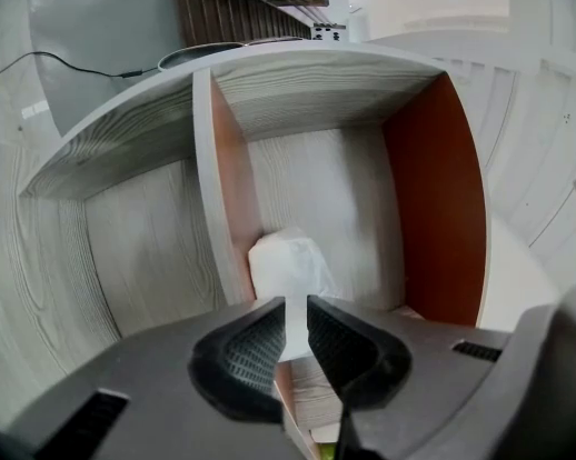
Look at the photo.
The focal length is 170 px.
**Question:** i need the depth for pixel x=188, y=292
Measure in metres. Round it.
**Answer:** 0.23 m

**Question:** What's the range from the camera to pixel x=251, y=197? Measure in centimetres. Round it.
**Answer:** 18 cm

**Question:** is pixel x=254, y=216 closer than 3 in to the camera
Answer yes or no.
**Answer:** no

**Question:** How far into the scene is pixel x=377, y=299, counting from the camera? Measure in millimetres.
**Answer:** 241 mm

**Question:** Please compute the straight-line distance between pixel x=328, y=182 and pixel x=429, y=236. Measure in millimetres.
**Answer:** 149 mm

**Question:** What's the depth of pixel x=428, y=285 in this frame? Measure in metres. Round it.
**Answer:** 0.19 m

